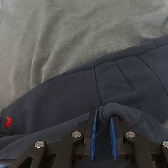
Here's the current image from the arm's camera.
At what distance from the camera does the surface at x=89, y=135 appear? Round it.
Around 3 in.
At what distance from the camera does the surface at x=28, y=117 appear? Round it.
Around 7 in.
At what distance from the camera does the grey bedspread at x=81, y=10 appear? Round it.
Around 8 in.
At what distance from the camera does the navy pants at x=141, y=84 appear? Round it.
Around 6 in.
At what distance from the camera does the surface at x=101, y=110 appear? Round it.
Around 4 in.
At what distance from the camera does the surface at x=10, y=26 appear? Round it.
Around 10 in.
